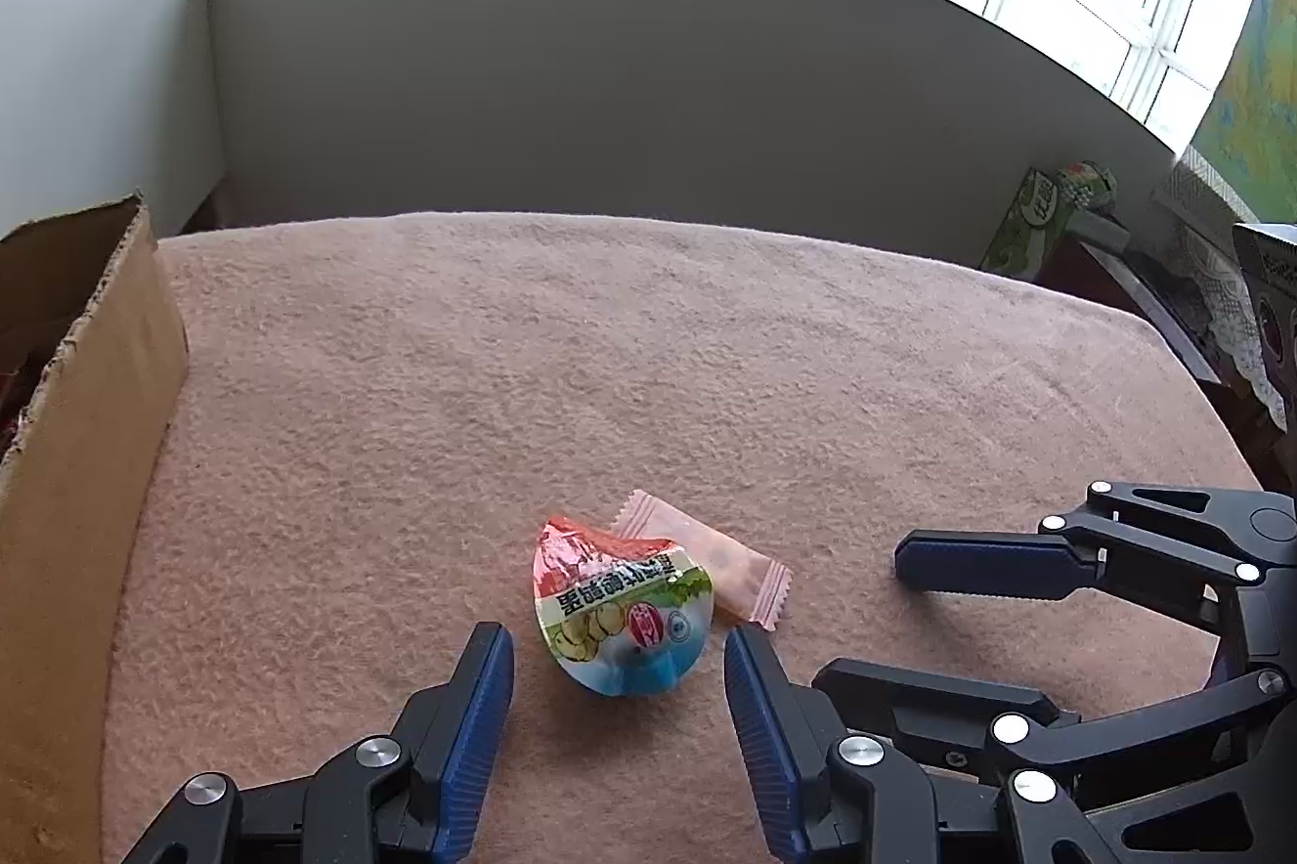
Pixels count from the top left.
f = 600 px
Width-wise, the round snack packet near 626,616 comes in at 0.040 m.
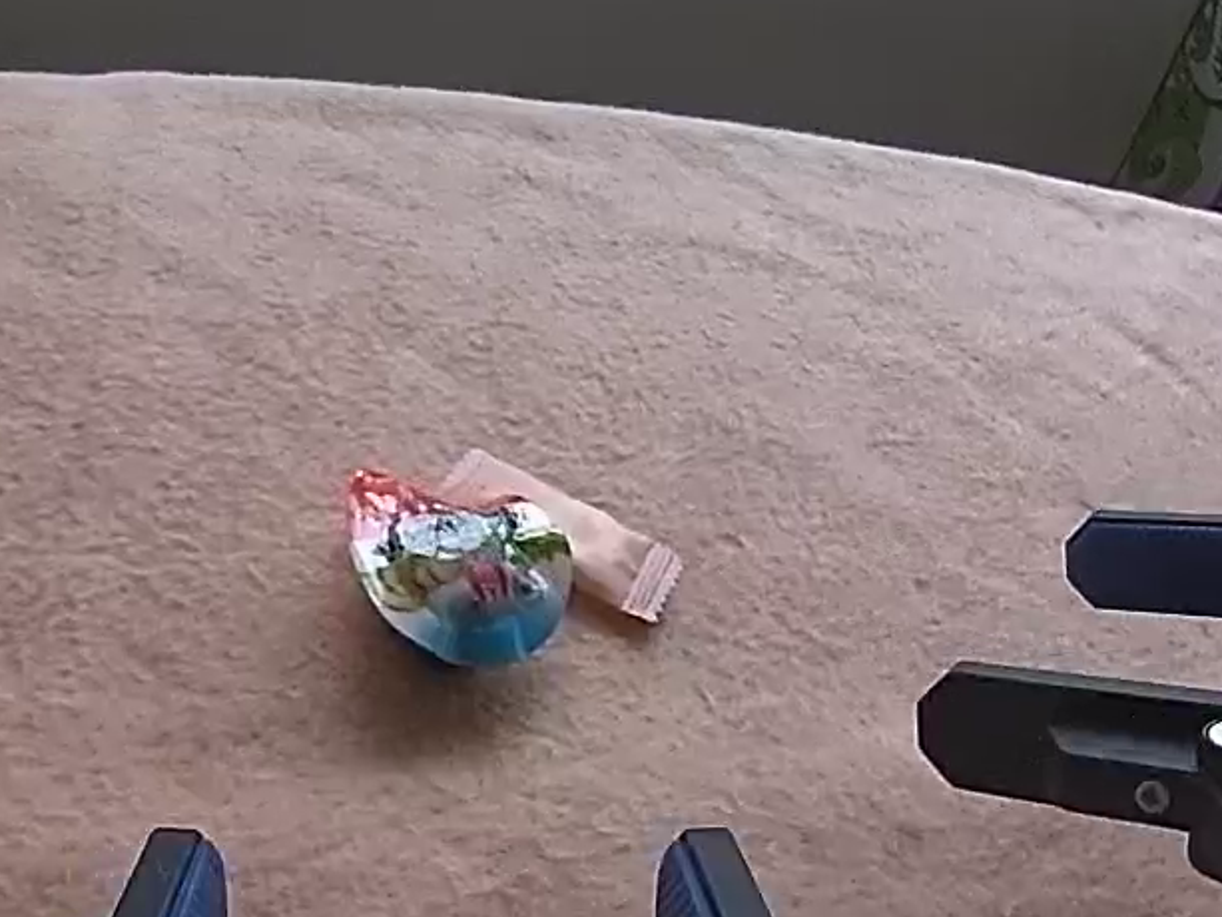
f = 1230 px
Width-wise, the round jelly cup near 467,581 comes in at 0.039 m.
